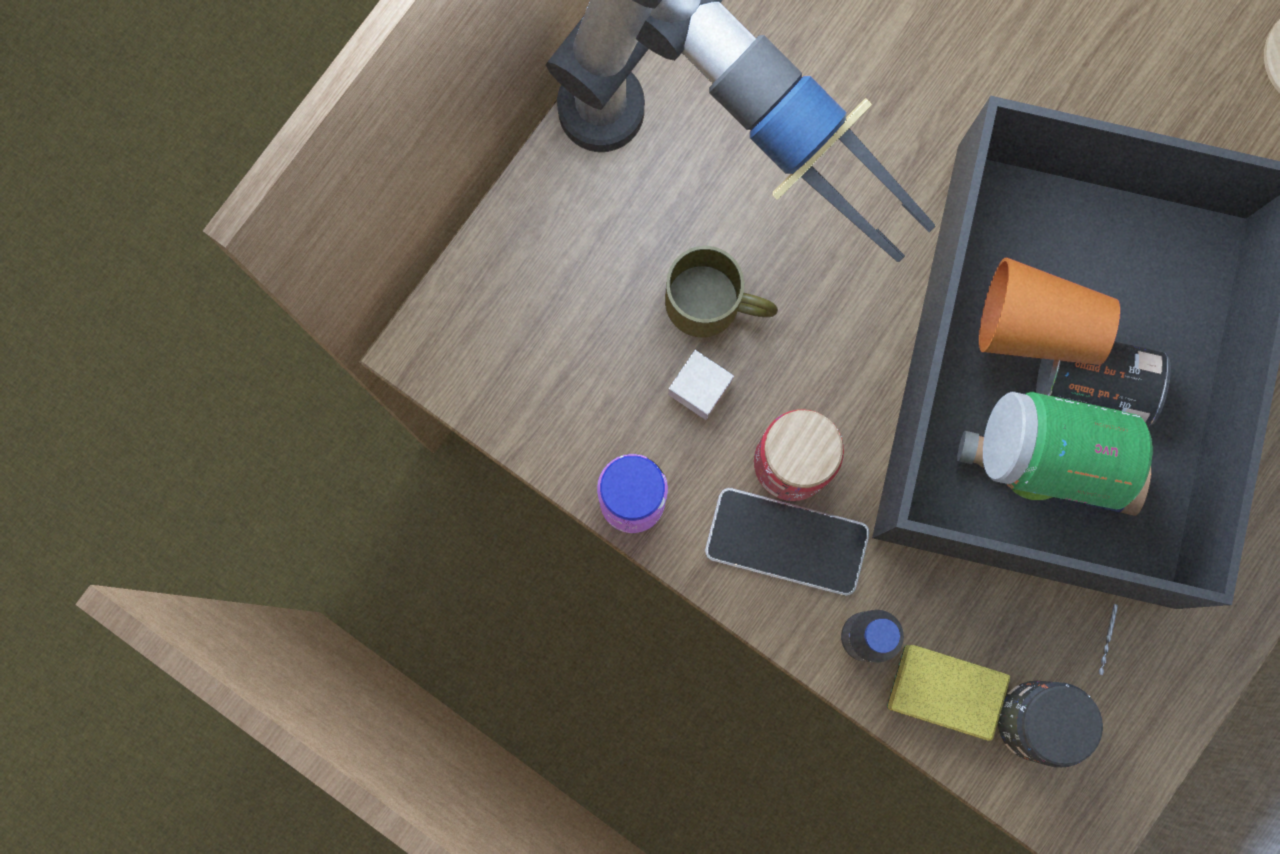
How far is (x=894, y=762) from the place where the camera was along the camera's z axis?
2643mm

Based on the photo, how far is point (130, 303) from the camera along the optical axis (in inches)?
106.97

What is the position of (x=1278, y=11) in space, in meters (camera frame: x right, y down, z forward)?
(0.640, -0.416, 1.875)

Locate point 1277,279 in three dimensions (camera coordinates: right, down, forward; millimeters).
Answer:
(578, -134, 1696)

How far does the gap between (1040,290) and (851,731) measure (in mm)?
1106

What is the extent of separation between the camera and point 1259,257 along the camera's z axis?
1.770 metres

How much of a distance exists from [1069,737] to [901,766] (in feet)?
3.248

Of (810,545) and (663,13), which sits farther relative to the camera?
(810,545)

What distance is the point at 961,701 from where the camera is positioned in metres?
1.754

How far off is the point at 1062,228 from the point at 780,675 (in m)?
1.004

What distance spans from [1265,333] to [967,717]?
445mm

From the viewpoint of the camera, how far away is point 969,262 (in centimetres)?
184.1

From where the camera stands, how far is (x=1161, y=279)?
1839 millimetres

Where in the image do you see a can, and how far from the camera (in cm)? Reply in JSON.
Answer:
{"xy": [1112, 381], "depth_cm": 175.3}

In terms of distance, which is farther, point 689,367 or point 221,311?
point 221,311

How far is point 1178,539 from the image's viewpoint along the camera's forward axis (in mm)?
1809

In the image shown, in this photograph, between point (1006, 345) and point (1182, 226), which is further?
point (1182, 226)

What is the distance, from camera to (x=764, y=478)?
1758 millimetres
